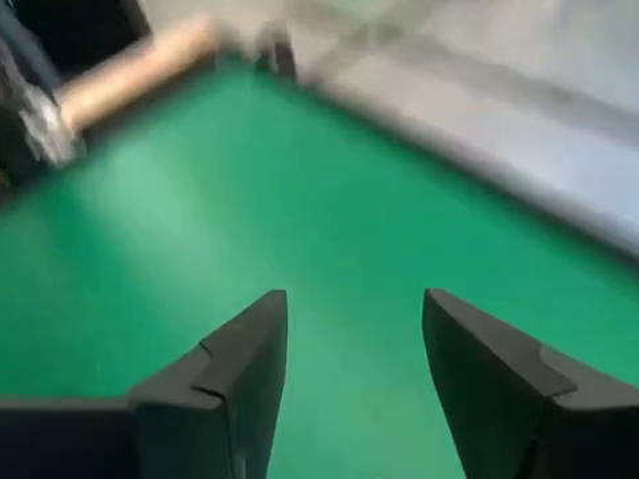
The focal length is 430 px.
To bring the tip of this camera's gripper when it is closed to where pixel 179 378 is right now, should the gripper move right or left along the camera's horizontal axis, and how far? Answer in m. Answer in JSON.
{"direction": "left", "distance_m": 0.030}

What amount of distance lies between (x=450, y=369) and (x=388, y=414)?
0.293 meters

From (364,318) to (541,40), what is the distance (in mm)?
2385

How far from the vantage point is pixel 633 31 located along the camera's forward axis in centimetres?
212.0

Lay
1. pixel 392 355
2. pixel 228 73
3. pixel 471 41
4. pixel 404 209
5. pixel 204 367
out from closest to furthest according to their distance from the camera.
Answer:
pixel 204 367 < pixel 392 355 < pixel 404 209 < pixel 228 73 < pixel 471 41

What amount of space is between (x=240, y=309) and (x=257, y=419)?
1.272ft

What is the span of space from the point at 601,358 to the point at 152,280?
1.484ft

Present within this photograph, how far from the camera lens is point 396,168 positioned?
21.12 inches

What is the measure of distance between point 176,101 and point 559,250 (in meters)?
0.611

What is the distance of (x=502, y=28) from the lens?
234.8 cm

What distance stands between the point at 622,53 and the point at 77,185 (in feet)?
7.893

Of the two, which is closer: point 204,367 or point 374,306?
point 204,367

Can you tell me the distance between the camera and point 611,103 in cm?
187.1

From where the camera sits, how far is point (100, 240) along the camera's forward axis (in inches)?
21.75

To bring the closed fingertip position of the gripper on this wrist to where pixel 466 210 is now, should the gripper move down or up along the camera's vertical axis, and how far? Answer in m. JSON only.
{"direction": "up", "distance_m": 0.050}

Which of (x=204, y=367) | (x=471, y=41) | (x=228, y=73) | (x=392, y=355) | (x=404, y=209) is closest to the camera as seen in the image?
(x=204, y=367)

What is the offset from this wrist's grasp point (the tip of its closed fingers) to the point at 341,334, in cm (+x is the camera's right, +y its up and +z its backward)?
(1.2, -7.3, -30.6)

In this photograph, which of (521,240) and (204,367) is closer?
(204,367)

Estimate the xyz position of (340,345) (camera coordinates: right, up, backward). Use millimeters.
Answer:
(19, -100, -409)

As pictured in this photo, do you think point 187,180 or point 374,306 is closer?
point 374,306

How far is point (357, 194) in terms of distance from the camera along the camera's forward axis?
520 millimetres

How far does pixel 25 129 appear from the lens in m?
0.573

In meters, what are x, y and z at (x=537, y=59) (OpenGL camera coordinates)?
(1.079, 0.894, -2.140)

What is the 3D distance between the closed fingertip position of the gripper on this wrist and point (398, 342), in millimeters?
307

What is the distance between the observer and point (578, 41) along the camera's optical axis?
7.074 ft

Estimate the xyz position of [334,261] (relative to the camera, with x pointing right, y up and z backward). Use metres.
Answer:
(0.016, -0.024, -0.468)

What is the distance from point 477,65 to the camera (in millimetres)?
2215
